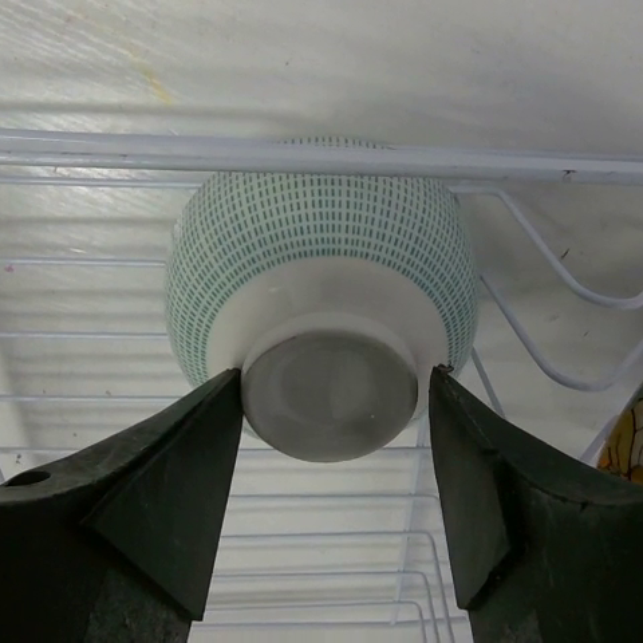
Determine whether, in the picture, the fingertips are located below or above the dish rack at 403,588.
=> above
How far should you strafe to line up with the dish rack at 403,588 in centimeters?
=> right 3.7 centimetres
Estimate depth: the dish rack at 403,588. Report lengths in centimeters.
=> 32.9 centimetres
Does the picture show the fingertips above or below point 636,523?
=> above
